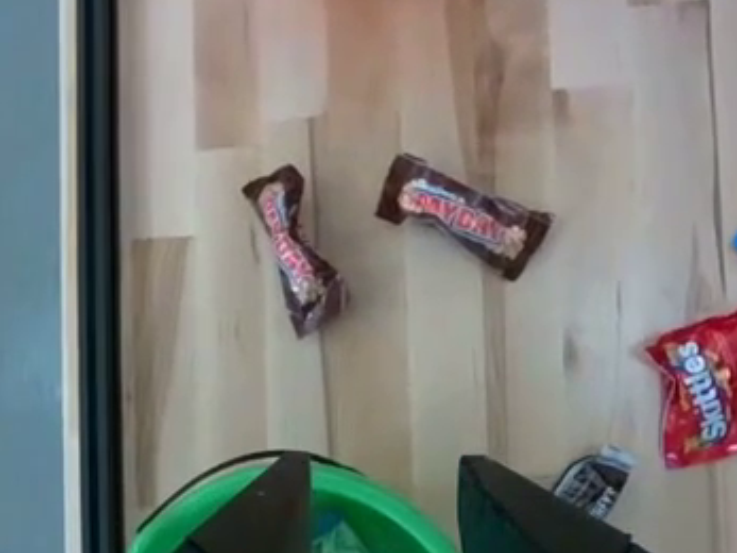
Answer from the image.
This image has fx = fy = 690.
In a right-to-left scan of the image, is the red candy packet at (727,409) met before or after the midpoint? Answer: before
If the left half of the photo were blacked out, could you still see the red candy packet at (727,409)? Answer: yes
